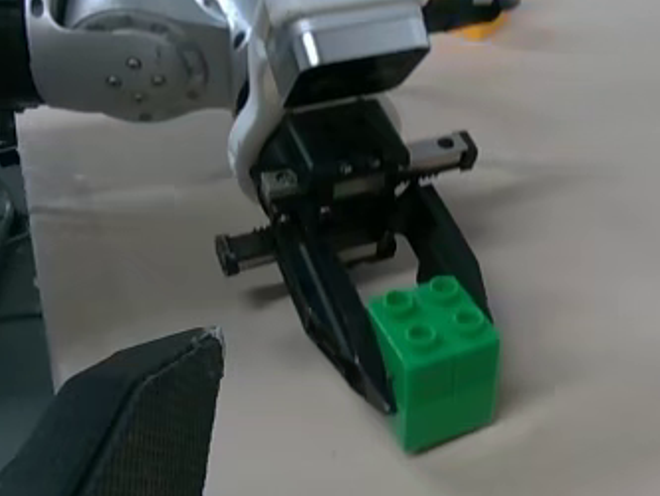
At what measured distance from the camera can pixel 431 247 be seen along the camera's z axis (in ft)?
0.902

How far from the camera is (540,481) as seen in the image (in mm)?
224

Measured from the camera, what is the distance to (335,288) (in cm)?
25.6

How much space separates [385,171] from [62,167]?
193mm

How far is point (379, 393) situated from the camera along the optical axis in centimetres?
23.6

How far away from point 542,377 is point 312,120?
4.57 inches

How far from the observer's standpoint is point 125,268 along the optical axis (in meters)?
0.328

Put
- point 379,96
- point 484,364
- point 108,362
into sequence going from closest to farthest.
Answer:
point 108,362 → point 484,364 → point 379,96

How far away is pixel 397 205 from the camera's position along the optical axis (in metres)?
0.291

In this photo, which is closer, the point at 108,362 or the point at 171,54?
the point at 108,362

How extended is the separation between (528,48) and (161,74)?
0.216 metres

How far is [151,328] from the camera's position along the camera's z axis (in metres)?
0.300

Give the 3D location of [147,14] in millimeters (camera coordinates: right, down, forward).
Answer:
(-65, -84, 295)

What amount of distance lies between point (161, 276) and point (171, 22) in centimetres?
9.8

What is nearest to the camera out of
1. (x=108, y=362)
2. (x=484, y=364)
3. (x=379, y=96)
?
(x=108, y=362)

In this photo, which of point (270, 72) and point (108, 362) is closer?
point (108, 362)

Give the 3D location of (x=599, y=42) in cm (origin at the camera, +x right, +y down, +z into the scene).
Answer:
(14.9, -11.4, 42.4)

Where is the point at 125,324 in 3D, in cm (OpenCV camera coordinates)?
(-7.6, 2.9, 30.3)

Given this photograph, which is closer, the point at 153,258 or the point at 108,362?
the point at 108,362

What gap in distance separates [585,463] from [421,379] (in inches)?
2.23

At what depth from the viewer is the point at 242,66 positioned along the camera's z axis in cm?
30.3

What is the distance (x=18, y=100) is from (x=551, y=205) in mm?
216

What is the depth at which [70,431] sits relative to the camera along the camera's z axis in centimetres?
7.1
